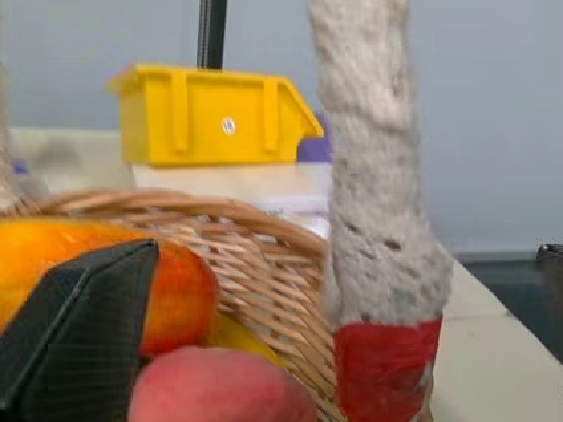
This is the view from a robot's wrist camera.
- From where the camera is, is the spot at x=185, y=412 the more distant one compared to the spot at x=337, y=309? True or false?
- true
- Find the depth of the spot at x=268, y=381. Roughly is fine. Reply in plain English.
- 7 inches, roughly.
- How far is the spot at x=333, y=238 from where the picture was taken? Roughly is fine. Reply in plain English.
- About 4 inches from the camera.
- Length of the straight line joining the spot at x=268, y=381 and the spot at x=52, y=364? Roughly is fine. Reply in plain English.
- About 5 inches apart.
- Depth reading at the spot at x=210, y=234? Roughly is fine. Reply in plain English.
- The spot at x=210, y=234 sits about 10 inches away.
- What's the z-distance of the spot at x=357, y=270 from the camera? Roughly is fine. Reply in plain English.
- It's about 4 inches away.
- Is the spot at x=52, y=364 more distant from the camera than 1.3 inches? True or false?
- true
